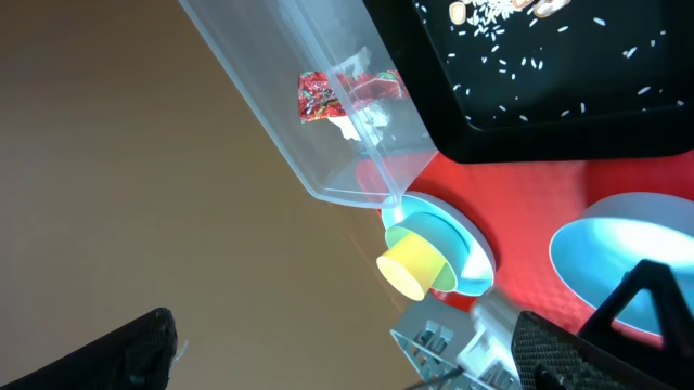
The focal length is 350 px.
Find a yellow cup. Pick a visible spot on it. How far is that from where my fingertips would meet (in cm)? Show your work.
Where the fingertips would meet: pixel (343, 322), depth ≈ 9.5 cm
Yellow cup: pixel (410, 264), depth ≈ 43.0 cm
Ahead = object depth - fingertip depth = 43.0 - 9.5 = 33.5 cm
Right of the fingertips ≈ 8.2 cm
Down from the fingertips ≈ 5.2 cm
Straight-line distance = √(ahead² + right² + down²) = √(33.5² + 8.2² + 5.2²) = 34.9 cm
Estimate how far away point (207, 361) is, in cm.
63.1
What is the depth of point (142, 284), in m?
0.573
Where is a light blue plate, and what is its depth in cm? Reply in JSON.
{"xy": [475, 277], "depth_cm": 47.9}
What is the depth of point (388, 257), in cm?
44.3
